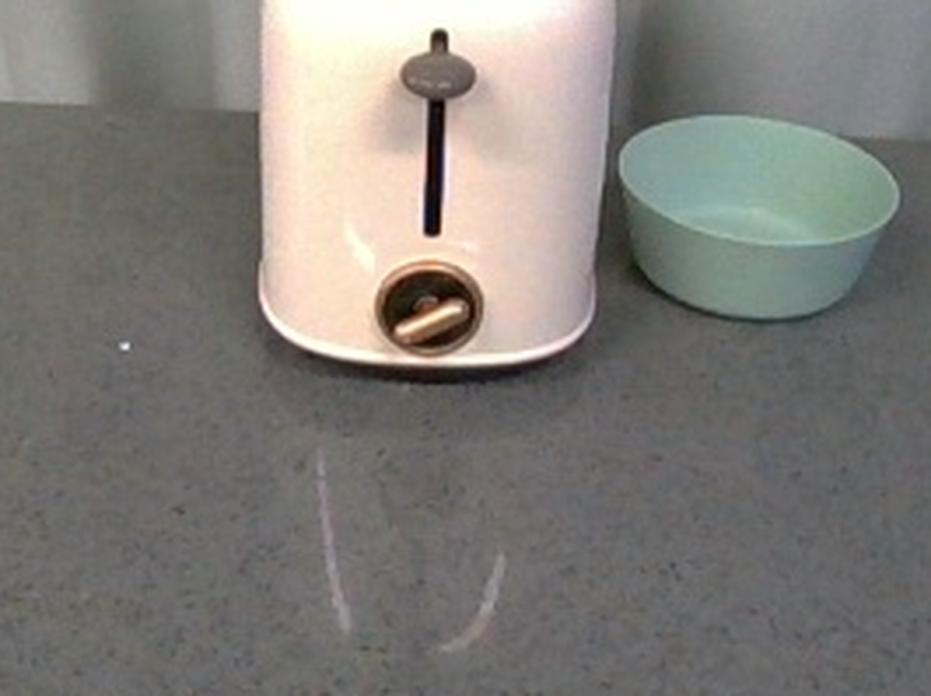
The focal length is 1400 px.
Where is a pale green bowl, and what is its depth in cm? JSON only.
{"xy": [726, 257], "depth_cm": 56.8}
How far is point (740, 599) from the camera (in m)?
0.45
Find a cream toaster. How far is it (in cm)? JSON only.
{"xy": [439, 64], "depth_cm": 44.8}
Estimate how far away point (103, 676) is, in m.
0.42
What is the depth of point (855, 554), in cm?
47.0
